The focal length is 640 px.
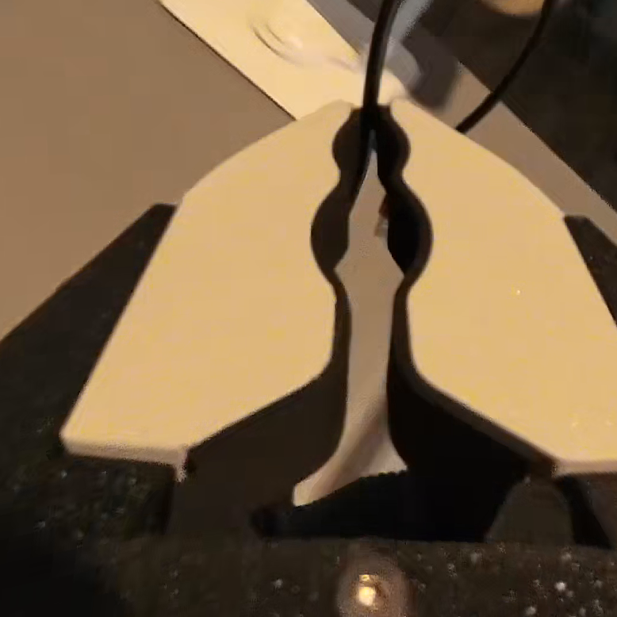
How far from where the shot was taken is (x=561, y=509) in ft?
0.212

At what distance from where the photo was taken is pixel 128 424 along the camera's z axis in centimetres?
7.3

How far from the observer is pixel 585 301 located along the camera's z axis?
0.082m

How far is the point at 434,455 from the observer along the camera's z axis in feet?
0.256
